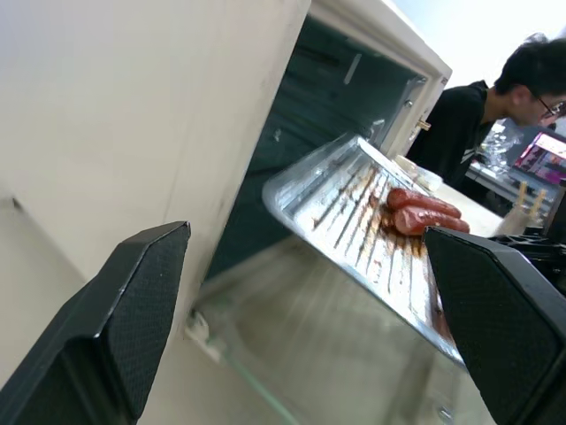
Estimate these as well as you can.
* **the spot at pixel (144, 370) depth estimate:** 7.1 centimetres
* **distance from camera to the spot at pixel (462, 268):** 8.3 centimetres
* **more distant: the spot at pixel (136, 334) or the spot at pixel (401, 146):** the spot at pixel (401, 146)
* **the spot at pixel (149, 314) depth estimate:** 7.3 centimetres
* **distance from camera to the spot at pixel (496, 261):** 7.2 centimetres
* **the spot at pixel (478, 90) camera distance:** 100.5 centimetres
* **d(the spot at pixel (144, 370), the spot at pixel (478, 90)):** 117.5 centimetres
